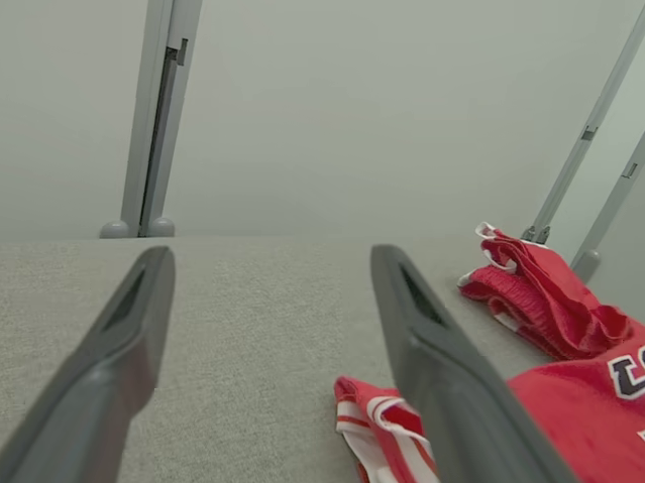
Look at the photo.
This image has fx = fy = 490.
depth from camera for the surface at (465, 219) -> Roughly 114.8 centimeters
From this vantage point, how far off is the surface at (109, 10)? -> Roughly 54.3 centimeters
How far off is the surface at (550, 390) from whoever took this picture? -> Roughly 28.2 centimeters
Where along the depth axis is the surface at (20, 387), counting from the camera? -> Roughly 22.9 centimeters
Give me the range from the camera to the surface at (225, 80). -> Roughly 67.3 centimeters
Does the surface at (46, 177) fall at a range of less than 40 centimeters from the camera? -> No
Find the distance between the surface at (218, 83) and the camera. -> Roughly 67.0 centimeters
